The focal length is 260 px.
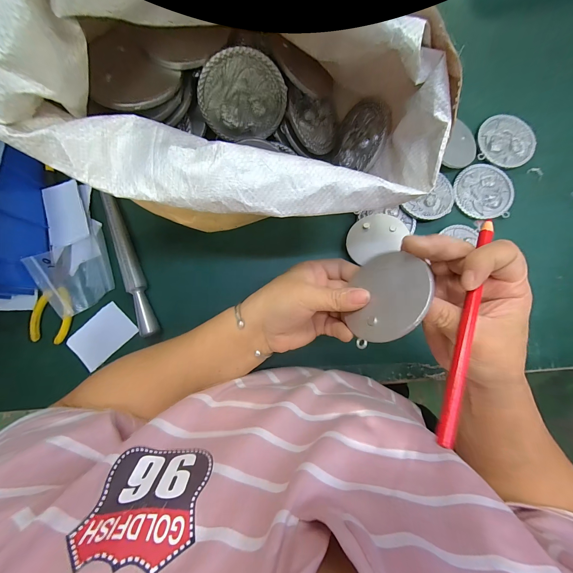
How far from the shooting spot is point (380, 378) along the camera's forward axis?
0.323m

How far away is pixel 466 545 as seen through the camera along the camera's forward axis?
0.138m

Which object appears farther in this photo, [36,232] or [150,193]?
[36,232]

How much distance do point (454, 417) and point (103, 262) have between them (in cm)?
39.5

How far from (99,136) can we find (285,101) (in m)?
0.153

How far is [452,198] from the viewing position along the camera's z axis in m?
0.338

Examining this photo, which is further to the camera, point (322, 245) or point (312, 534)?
point (322, 245)

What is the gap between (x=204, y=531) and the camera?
5.07 inches

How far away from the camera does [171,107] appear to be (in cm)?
20.2

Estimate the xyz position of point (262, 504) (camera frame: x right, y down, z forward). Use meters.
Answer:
(-0.014, 0.126, 0.149)

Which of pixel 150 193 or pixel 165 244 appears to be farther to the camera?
pixel 165 244

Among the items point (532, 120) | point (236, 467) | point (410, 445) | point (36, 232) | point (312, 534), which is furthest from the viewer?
point (532, 120)

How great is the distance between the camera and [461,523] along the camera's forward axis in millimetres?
147

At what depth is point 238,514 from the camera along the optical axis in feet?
0.460

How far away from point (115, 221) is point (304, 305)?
0.918 ft

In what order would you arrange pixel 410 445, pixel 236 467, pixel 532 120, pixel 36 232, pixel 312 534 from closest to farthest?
pixel 312 534 → pixel 236 467 → pixel 410 445 → pixel 36 232 → pixel 532 120

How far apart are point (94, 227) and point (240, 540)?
37.1cm

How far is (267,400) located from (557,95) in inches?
22.13

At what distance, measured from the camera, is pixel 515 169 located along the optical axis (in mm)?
348

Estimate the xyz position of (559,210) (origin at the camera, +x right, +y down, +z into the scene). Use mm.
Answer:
(358, -99, 339)

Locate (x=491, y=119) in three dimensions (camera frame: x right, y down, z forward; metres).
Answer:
(0.277, -0.226, 0.349)

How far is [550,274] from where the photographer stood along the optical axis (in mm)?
335

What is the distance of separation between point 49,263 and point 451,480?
1.503 ft
